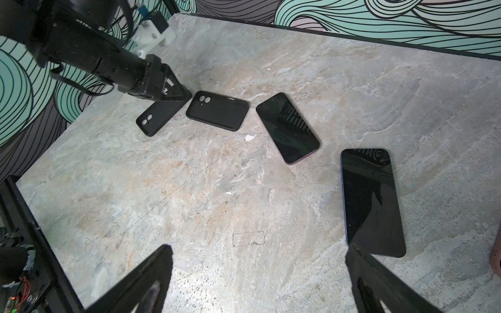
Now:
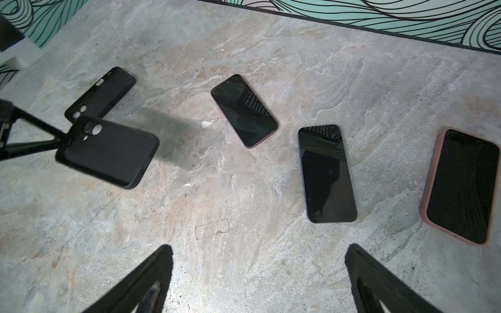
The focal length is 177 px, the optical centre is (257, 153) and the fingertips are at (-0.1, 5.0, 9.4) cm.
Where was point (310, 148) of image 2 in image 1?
[351, 168]
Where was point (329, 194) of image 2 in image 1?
[371, 223]
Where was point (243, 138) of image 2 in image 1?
[283, 154]
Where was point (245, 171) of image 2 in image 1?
[284, 186]
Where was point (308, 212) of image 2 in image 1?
[347, 238]
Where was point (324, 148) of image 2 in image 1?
[366, 168]
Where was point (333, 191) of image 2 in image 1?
[378, 221]
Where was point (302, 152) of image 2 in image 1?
[343, 174]
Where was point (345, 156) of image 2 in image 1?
[394, 184]
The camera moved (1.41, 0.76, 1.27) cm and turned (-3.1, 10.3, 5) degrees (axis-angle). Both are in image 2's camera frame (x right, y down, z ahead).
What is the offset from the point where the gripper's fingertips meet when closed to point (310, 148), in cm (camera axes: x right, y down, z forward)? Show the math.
Same point in image 1: (351, 168)
Lens distortion: small
Corrected for the turn = (351, 168) rotated by (3.1, -10.3, -5) degrees = (314, 151)
Shift in x = 314 - 310 = 4 px, too small to triangulate
Estimated depth ≈ 29.3 cm
Right of the camera = (x - centre x) · depth / focal length = (310 - 257) · 29.3 / 177 = 8.8 cm
Down from the camera = (y - centre y) · depth / focal length = (148 - 153) · 29.3 / 177 = -0.8 cm
Offset = (right, down, depth) - fingertips = (8.8, -0.8, 29.3) - (-0.1, 5.0, 9.4) = (8.9, -5.8, 19.9) cm
Between the fingers? no
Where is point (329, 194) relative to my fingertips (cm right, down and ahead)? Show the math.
Same point in image 1: (371, 223)
Lens distortion: small
Corrected for the turn = (371, 223) rotated by (3.1, -10.3, -5) degrees = (333, 199)
Shift in y = 199 - 194 = 5 px, too small to triangulate
Estimated depth ≈ 26.6 cm
Right of the camera ≈ 10.8 cm
Down from the camera ≈ 5.8 cm
Offset = (right, down, depth) - fingertips = (10.8, 5.8, 26.6) - (-0.1, 5.0, 9.4) = (10.9, 0.8, 17.2) cm
Between the fingers? no
